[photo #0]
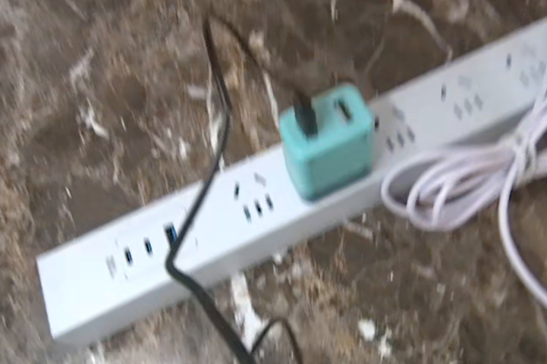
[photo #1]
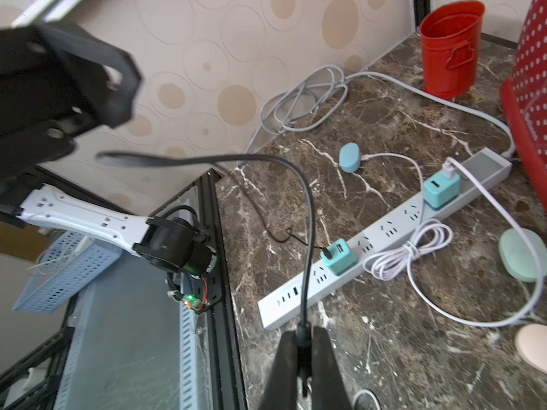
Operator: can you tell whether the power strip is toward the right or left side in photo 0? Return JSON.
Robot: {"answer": "left"}
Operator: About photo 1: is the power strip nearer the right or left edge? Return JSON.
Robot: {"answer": "right"}
